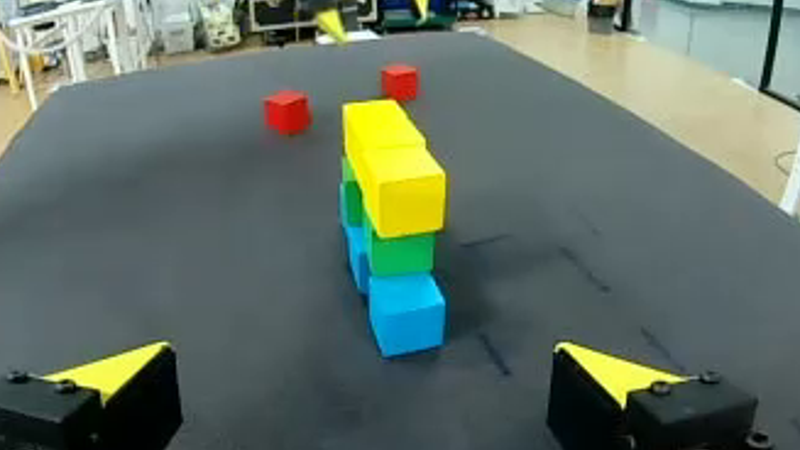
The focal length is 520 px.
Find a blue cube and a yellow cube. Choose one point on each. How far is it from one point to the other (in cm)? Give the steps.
Blue cube: pixel (407, 309), depth ~ 23.0 cm
Yellow cube: pixel (402, 182), depth ~ 21.8 cm
Offset in the image plane ~ 5.8 cm
Depth offset = 23.0 - 21.8 = 1.2 cm
Distance = sqrt(offset in the image plane**2 + depth offset**2) = sqrt(5.8**2 + 1.2**2) = 5.9 cm
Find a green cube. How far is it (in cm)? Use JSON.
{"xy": [392, 255], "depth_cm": 24.3}
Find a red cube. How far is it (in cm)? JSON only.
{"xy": [287, 113], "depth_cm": 47.5}
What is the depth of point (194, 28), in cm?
383.3
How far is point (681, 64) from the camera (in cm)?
328.2
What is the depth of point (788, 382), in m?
0.19
